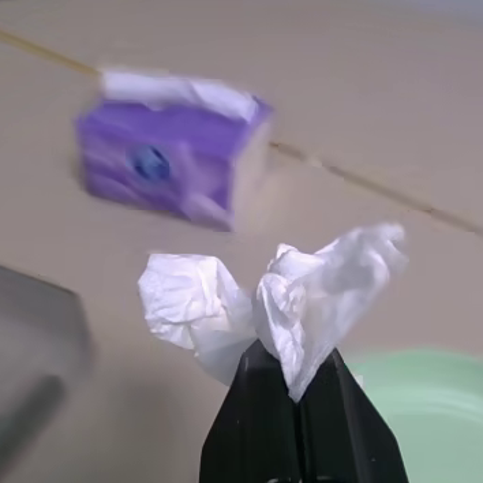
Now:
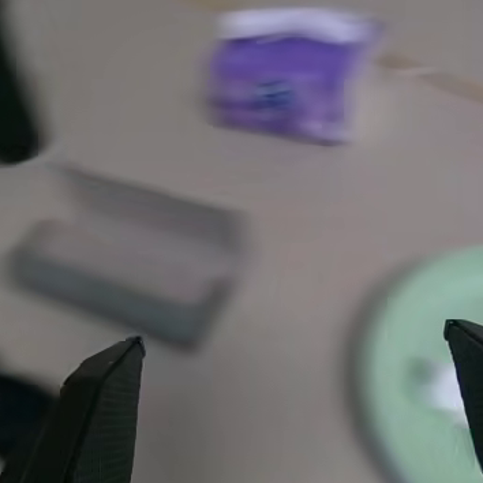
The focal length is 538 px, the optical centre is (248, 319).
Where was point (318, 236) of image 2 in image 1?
hidden
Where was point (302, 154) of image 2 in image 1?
[182, 237]
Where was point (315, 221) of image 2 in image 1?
hidden
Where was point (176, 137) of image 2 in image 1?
[34, 205]
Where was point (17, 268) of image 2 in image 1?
out of view
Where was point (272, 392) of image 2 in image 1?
out of view
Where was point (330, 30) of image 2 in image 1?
[221, 103]
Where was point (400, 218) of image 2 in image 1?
hidden
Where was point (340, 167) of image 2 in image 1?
[226, 254]
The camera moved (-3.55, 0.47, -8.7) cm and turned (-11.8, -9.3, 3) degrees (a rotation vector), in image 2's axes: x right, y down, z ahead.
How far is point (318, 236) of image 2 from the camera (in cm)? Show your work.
Match in image 1: hidden, so can't triangulate
Depth by eye: about 39.3 cm
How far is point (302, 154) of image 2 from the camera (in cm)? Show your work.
Match in image 1: (182, 237)
Lens distortion: small
Corrected for the turn = (182, 237) rotated by (11.8, 9.3, -3) degrees = (261, 121)
Parallax in x = 261 - 302 = -41 px
Pixels from centre = 261 - 248 = 13 px
Depth = (focal length * move right - pixels from centre * move ahead) / parallax = (538 * (-3.55) - 13 * (-8.7)) / (-41) = (-1909.9 - (-113.1)) / (-41) = -1796.8 / (-41) = 43.8 cm
